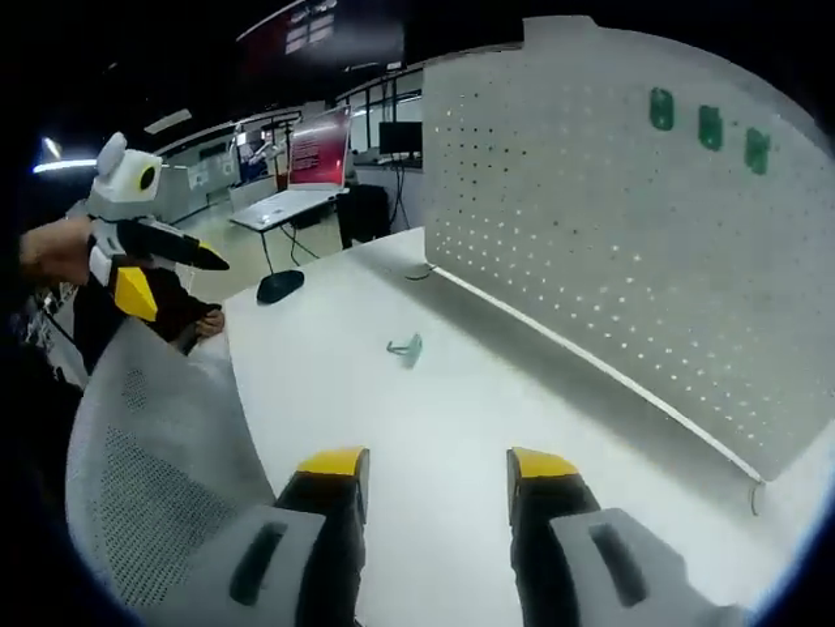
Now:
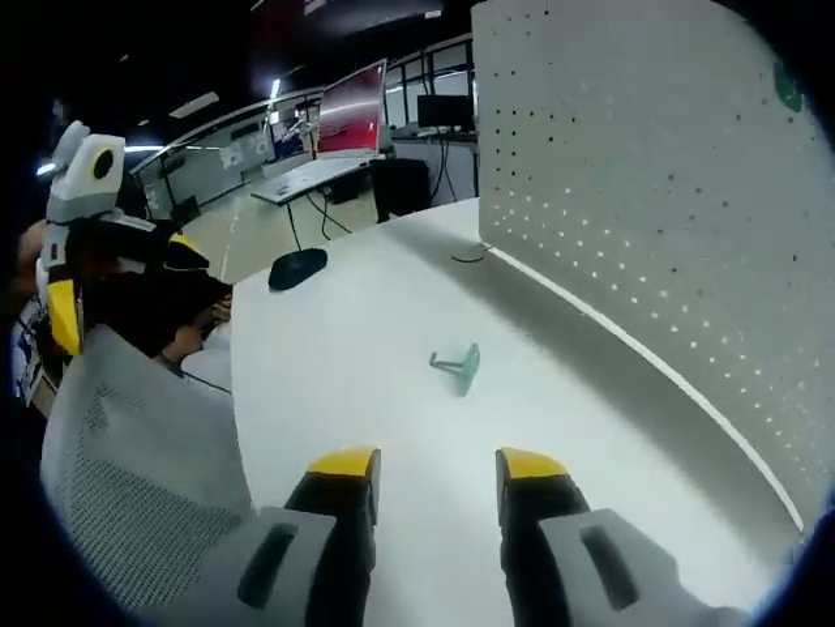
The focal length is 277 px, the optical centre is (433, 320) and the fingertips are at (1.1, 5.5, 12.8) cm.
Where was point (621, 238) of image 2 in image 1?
[545, 259]
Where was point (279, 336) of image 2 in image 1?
[271, 339]
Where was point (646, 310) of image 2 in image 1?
[566, 312]
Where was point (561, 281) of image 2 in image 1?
[495, 293]
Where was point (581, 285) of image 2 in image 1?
[511, 295]
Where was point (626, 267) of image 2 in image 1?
[547, 281]
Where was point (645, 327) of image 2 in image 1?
[567, 326]
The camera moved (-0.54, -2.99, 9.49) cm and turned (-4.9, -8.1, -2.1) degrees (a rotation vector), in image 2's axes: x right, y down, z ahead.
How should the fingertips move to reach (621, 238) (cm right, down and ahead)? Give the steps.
In image 1: (545, 259)
Lens distortion: too large to triangulate
Depth by eye ~ 20.8 cm
Right of the camera ~ 17.6 cm
Down from the camera ~ -7.8 cm
From the fingertips = (right, down, depth) - fingertips = (17.6, -7.8, 20.8) - (1.1, 5.5, 12.8) = (16.5, -13.3, 8.0) cm
Between the fingers? no
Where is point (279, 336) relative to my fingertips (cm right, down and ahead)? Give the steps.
In image 1: (271, 339)
Lens distortion: too large to triangulate
Depth by eye ~ 28.7 cm
Right of the camera ~ -18.0 cm
Down from the camera ~ 1.8 cm
From the fingertips = (right, down, depth) - fingertips = (-18.0, 1.8, 28.7) - (1.1, 5.5, 12.8) = (-19.1, -3.7, 15.9) cm
Between the fingers? no
